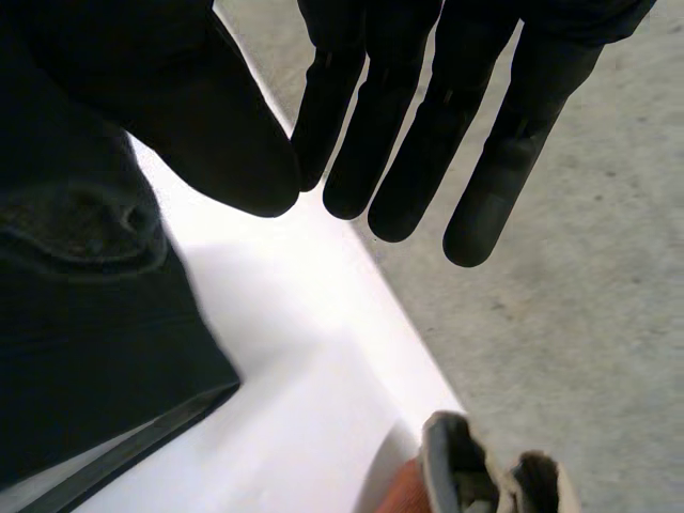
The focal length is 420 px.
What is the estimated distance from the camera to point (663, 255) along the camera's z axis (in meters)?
0.445

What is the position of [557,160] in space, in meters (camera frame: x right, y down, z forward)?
(0.248, -0.104, 0.473)

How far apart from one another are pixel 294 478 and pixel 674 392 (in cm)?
44.9

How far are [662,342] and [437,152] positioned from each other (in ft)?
1.559

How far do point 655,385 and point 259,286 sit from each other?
451mm

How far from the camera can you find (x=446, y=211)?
0.525m

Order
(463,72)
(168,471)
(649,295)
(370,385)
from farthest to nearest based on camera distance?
(649,295), (370,385), (168,471), (463,72)

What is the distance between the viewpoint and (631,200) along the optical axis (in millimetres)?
450

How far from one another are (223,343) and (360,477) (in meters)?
0.134

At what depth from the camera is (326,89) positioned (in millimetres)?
132

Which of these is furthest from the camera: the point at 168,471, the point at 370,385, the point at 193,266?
the point at 370,385

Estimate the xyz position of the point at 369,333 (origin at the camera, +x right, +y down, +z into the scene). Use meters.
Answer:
(0.031, 0.082, 0.426)

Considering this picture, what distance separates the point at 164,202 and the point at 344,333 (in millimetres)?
193

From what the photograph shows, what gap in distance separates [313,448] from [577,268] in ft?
1.226

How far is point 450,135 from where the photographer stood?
12.8 centimetres

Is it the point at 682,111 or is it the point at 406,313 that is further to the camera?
the point at 406,313

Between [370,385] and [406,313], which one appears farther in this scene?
[406,313]

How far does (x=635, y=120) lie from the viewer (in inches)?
17.39

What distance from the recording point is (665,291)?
1.468ft

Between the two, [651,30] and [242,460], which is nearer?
[242,460]

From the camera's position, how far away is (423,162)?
5.08 inches

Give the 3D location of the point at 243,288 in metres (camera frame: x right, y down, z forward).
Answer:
(-0.066, 0.024, 0.293)

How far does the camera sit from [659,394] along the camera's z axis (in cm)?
46.0
